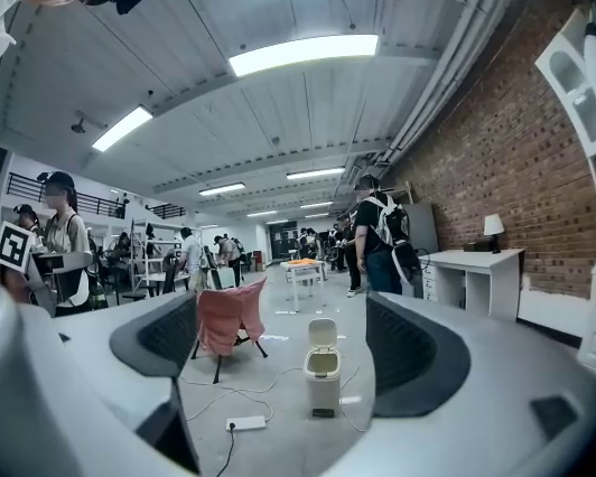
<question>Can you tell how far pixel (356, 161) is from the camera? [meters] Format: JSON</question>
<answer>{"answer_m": 3.657}</answer>
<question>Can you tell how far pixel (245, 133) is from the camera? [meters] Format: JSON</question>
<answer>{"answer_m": 2.288}</answer>
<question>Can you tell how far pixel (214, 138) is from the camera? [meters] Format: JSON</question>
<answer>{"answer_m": 2.240}</answer>
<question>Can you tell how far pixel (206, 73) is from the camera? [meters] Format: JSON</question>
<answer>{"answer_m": 1.089}</answer>
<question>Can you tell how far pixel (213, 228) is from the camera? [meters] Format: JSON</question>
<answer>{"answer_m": 4.999}</answer>
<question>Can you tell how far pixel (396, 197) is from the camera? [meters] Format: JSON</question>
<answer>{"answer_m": 3.284}</answer>
